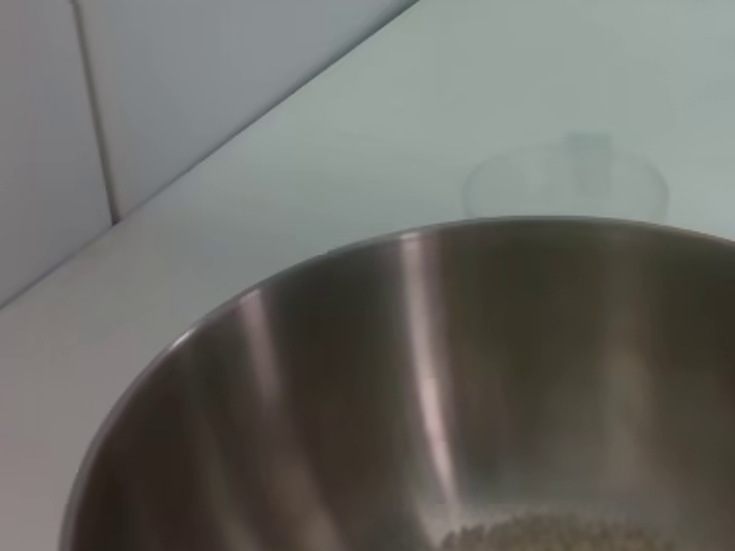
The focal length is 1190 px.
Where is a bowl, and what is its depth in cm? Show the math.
Pixel: (414, 387)
Edges: (539, 220), (539, 514)
Span in the image = 514 - 220 = 294 px
Physical span ≈ 9.2 cm
Distance from the camera = focal length × physical span / span in the image = 1190 × 9.2 / 294 = 37.2 cm
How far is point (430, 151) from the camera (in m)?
0.617
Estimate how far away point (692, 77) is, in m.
0.676
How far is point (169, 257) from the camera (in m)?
0.542
